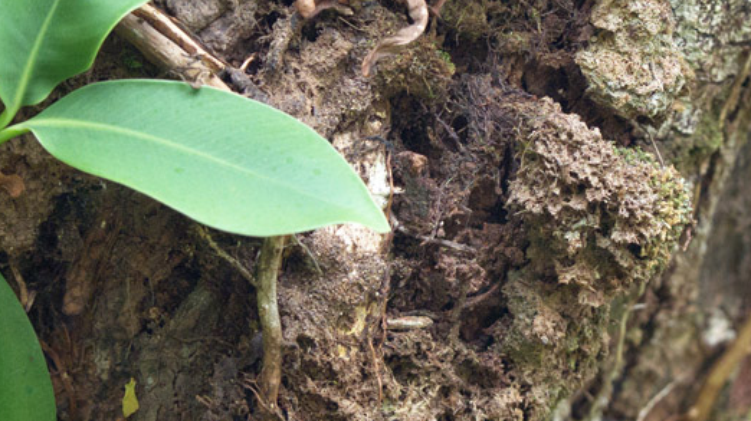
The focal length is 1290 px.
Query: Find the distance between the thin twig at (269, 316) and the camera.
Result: 33 centimetres
